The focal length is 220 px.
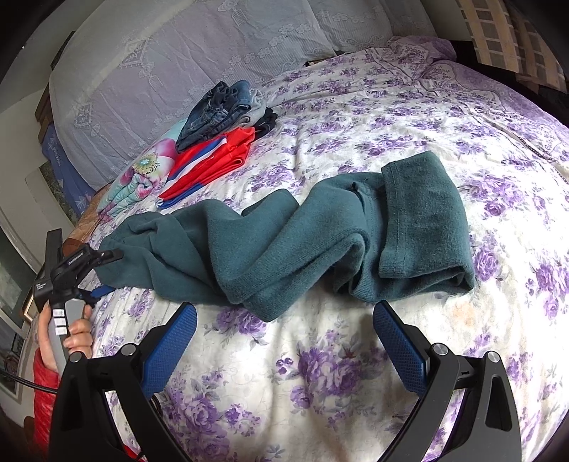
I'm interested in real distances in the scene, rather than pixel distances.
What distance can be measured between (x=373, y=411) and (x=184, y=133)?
0.614 m

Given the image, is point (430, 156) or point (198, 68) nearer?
point (430, 156)

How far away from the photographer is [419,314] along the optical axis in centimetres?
10.0

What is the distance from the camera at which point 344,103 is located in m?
0.429

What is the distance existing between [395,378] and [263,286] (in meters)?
0.082

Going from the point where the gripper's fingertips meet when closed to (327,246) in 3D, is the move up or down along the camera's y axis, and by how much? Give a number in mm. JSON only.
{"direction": "up", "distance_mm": 35}

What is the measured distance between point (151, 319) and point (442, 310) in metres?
0.241

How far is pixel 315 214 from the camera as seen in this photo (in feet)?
0.414

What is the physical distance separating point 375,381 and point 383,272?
0.058 meters

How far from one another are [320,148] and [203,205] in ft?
0.630

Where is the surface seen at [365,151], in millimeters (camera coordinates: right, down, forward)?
(98, -113, 244)

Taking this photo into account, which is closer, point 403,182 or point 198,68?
point 403,182

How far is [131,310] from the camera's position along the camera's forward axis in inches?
8.26

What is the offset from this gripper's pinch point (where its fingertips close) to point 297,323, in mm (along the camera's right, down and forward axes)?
(6, 16, 5)

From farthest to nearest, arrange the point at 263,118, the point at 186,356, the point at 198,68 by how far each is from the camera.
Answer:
the point at 198,68 > the point at 263,118 > the point at 186,356

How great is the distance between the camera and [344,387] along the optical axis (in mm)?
93

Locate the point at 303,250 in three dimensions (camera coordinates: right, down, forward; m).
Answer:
(0.008, 0.004, 0.100)

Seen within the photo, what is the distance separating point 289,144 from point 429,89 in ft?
1.381

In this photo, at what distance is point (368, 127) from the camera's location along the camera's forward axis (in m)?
0.295

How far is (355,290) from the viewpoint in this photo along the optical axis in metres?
0.111

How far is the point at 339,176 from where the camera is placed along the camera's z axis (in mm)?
188

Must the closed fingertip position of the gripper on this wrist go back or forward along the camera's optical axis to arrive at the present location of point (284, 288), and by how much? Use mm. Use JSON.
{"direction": "back", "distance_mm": 29}

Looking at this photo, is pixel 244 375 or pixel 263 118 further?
pixel 263 118

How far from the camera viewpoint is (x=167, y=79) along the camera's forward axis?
2.033ft

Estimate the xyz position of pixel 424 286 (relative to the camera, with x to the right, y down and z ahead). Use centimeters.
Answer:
(7.5, 2.4, 10.0)

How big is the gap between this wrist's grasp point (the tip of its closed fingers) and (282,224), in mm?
54

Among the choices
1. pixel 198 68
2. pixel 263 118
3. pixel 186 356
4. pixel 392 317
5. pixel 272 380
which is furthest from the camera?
pixel 198 68
